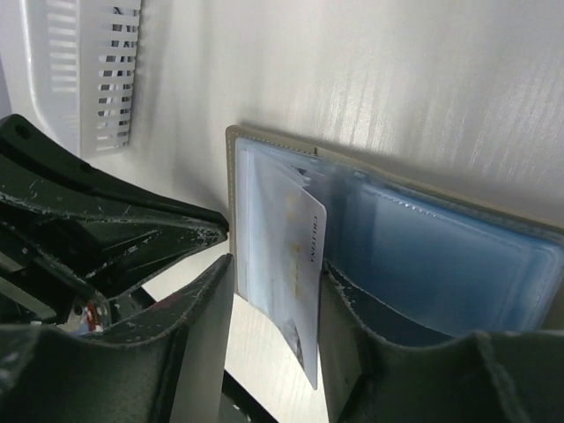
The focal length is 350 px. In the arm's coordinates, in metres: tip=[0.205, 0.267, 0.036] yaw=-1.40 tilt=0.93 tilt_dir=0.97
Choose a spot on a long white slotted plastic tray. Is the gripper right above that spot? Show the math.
Long white slotted plastic tray: at (84, 70)
Going straight down, the gripper lands at: (286, 256)
Offset right in the image ≈ -0.143 m
Offset up in the image ≈ 0.085 m
Image right, in the arm's axes = (cos(yaw), sin(yaw)) = (cos(-1.40), sin(-1.40)) = (0.170, -0.985)
Image up, in the arm's axes = (-sin(yaw), cos(yaw)) = (0.985, 0.170)
Move = offset right × image right + offset up × image up = -0.143 × (0.170, -0.985) + 0.085 × (0.985, 0.170) = (0.059, 0.155) m
Target = tip + move = (0.205, 0.267) + (0.059, 0.155) = (0.264, 0.422) m
Length of the move = √(0.059² + 0.155²) = 0.166 m
Lined up (within 0.02 m)? 0.166 ≥ 0.02, so no
